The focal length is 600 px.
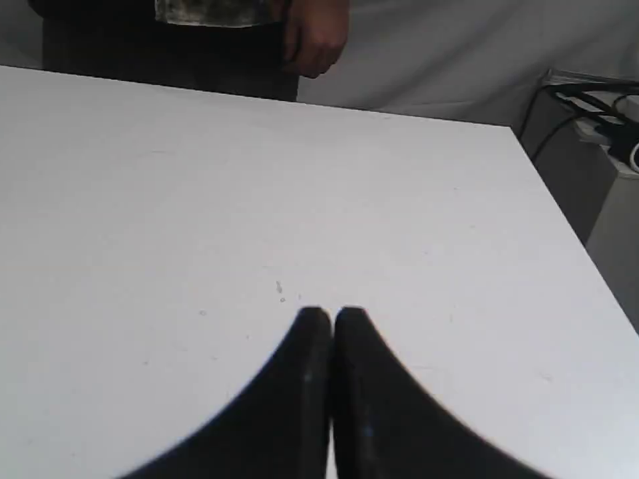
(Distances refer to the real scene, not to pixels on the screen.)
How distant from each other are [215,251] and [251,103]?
0.763 feet

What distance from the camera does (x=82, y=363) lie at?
28.0 centimetres

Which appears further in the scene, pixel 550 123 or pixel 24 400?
pixel 550 123

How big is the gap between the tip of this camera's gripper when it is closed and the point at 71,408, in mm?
179

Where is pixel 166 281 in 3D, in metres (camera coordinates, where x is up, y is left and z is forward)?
(-0.022, 0.083, 0.334)

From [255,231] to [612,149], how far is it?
0.59m

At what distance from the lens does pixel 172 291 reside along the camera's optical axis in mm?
327

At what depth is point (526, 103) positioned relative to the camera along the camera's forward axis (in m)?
0.99

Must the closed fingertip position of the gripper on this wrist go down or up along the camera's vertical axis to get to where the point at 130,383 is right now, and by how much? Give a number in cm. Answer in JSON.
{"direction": "down", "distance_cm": 4.1}

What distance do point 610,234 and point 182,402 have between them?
26.90 inches

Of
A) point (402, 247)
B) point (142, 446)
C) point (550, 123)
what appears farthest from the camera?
point (550, 123)

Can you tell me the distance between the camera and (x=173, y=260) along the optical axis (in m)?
0.35

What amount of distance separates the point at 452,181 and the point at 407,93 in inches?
20.71

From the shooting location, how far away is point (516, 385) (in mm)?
303

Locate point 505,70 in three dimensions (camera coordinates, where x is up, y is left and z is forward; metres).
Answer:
(0.271, -0.298, 0.952)

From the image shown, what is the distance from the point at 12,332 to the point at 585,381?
0.919 ft

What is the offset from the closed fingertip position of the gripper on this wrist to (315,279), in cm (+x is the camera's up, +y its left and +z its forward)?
(-0.1, 0.5, 22.8)

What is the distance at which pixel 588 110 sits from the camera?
876mm

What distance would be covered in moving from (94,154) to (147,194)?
0.07m

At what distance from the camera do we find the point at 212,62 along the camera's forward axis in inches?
24.58

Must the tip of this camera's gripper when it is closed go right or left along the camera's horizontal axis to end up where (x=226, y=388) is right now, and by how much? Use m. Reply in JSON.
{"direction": "left", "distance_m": 0.044}

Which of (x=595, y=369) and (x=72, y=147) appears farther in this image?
(x=72, y=147)

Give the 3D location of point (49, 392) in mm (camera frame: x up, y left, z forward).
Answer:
(-64, 114, 265)

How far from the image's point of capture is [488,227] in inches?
16.64

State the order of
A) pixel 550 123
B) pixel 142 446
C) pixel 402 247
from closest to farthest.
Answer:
pixel 142 446, pixel 402 247, pixel 550 123

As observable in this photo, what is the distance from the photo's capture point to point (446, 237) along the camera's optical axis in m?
0.41

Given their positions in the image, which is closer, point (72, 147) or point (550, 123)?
point (72, 147)
